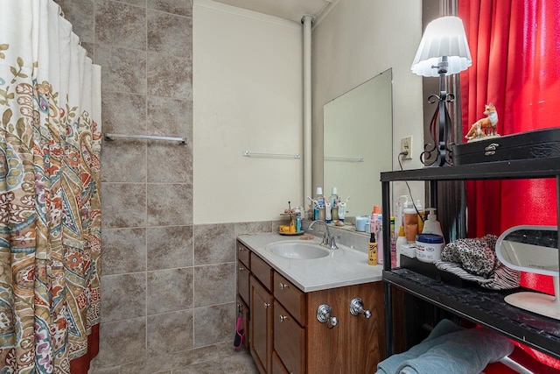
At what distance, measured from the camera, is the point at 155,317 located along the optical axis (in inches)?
71.3

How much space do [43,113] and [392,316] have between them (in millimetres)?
1537

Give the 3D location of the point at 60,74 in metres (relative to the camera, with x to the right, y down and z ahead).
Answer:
(-0.97, -0.50, 1.18)

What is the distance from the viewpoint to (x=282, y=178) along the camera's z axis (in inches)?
84.2

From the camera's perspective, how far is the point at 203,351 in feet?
6.08

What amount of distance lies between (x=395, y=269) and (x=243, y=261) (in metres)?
1.07

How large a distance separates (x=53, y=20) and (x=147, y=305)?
1639 millimetres

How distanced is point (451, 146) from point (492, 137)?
0.51 feet

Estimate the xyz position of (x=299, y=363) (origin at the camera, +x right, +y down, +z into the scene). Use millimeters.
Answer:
(74, 667, 1005)

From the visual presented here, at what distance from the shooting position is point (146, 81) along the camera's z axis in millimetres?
1802

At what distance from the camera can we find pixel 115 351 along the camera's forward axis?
172 centimetres

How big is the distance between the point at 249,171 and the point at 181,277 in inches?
35.4

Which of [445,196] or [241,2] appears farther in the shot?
[241,2]

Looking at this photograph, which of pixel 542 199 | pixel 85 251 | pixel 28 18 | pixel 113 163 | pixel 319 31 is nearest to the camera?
pixel 542 199

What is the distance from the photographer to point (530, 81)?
791 mm

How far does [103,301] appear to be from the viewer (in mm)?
1703

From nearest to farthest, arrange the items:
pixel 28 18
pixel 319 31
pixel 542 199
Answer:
pixel 542 199, pixel 28 18, pixel 319 31

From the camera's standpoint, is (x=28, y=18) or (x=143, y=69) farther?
(x=143, y=69)

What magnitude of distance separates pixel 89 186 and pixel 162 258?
66 centimetres

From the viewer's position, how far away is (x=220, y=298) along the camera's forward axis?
1.95 m

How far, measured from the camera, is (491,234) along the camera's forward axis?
0.90 metres

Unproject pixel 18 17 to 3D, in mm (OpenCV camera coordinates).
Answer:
(-924, -601, 942)

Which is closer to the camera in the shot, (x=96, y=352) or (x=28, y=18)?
(x=28, y=18)
